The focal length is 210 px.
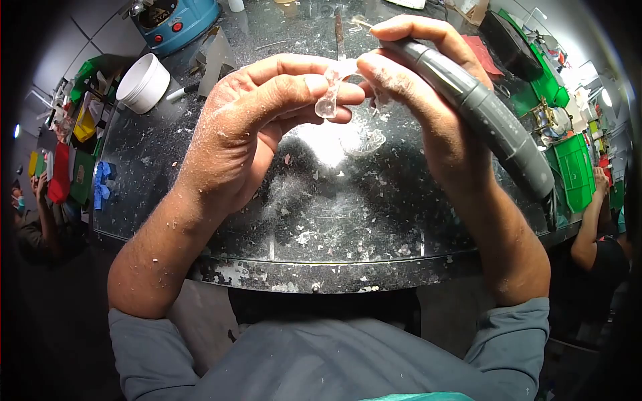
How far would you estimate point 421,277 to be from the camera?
0.20 metres

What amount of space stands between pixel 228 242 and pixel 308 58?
187mm

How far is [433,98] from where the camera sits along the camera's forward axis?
9.6 cm

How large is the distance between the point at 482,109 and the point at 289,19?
0.34 meters

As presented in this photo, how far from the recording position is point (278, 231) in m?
0.20

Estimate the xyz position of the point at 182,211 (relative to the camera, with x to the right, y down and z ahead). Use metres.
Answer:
(-0.100, 0.011, 0.117)

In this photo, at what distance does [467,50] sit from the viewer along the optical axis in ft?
0.26

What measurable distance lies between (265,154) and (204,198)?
6.3 cm

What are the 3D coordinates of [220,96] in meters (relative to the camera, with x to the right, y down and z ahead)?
(-0.070, -0.065, 0.110)

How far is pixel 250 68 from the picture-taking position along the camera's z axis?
11.6 centimetres

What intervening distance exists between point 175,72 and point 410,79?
37.4 cm

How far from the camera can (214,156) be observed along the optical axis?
10.1 centimetres

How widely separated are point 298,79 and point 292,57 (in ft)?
0.11

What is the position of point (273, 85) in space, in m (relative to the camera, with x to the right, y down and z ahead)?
(-0.027, -0.057, 0.091)

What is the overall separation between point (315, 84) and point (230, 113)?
0.05m

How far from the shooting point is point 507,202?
0.400 ft

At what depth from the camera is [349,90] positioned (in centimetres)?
11.6

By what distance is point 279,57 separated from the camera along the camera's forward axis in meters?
0.12

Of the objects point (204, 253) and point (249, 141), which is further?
point (204, 253)
